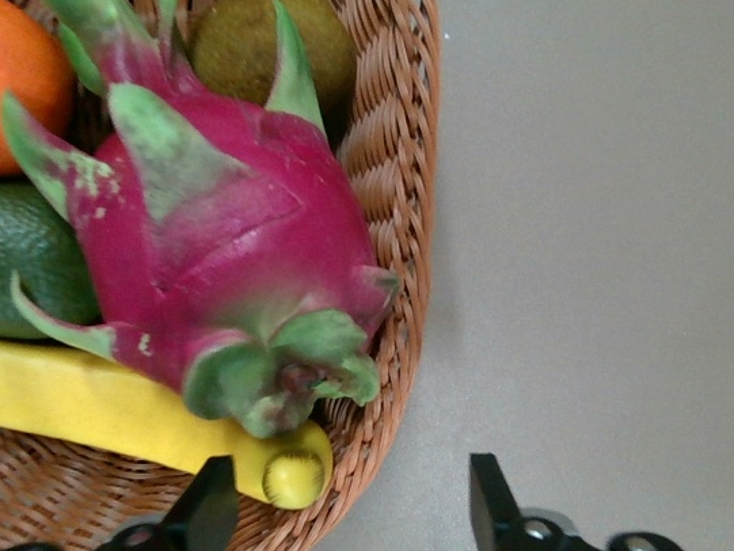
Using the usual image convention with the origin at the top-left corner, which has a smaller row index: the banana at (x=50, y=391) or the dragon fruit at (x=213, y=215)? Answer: the dragon fruit
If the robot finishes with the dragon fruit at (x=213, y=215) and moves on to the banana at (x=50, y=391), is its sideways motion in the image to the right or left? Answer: left
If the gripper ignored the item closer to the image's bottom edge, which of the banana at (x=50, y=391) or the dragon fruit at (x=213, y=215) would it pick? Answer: the dragon fruit
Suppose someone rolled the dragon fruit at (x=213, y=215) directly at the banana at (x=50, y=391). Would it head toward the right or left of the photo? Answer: left
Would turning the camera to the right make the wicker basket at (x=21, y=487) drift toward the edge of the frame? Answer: yes
